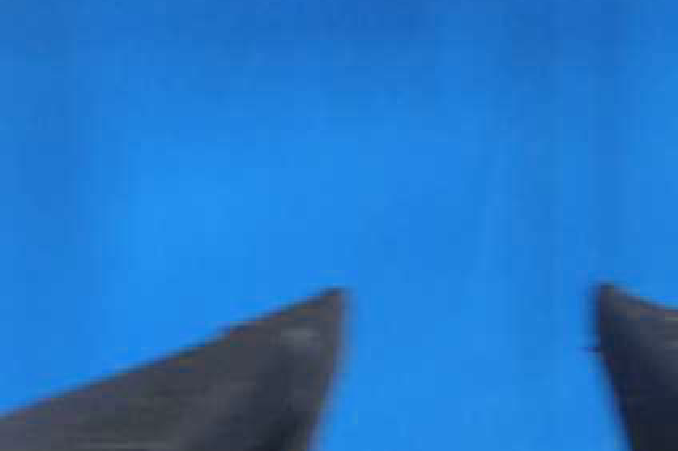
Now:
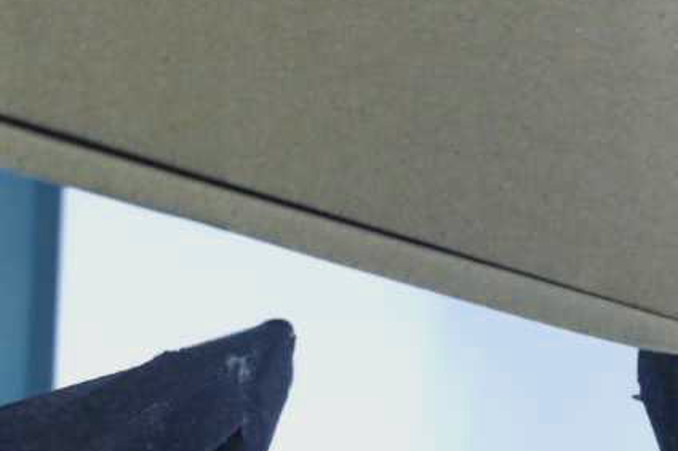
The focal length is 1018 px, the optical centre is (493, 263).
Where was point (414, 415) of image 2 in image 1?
out of view
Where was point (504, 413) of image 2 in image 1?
out of view
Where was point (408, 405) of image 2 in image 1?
out of view
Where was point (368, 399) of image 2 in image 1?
out of view
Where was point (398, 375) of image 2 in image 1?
out of view
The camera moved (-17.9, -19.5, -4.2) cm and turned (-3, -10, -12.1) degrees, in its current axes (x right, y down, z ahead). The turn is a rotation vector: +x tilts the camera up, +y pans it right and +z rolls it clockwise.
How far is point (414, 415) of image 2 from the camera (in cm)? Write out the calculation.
In image 1: out of view, so can't triangulate
Depth ~ 32.6 cm
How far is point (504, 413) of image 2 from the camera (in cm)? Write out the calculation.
In image 1: out of view, so can't triangulate
Depth ~ 32.4 cm
